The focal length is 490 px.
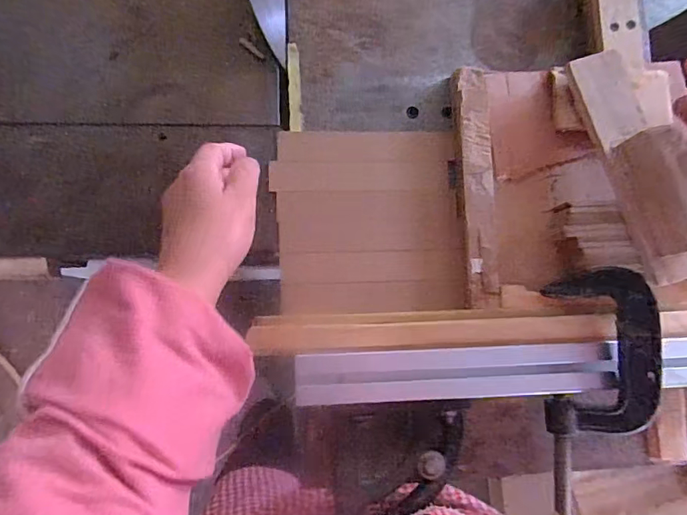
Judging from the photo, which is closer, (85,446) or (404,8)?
(85,446)

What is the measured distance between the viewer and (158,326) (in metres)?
0.27

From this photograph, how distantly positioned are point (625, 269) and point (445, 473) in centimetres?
22.6

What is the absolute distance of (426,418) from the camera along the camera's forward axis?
16.42 inches

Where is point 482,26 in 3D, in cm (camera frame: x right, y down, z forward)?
(13.5, -22.3, 47.5)

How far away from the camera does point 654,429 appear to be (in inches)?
17.08

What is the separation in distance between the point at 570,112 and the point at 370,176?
18.8cm

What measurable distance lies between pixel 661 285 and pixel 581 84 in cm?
18.4

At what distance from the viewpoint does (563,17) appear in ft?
1.59

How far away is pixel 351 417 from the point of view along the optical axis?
0.41 meters

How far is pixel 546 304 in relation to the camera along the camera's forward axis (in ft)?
1.38

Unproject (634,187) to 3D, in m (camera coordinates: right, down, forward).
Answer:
(0.242, -0.058, 0.407)

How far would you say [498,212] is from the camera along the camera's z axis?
0.43m

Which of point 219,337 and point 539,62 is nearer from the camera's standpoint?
point 219,337

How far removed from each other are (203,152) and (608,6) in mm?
390

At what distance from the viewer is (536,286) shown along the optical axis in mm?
421

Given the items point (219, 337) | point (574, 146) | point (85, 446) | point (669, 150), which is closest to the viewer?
point (85, 446)

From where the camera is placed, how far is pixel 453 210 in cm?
44.9

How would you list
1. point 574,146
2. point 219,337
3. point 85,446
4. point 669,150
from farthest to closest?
point 574,146, point 669,150, point 219,337, point 85,446

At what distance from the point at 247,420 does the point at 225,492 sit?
0.28 m

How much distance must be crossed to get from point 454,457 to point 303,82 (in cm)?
35.9

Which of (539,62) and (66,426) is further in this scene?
(539,62)

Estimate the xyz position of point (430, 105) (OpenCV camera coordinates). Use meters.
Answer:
(0.081, -0.143, 0.460)
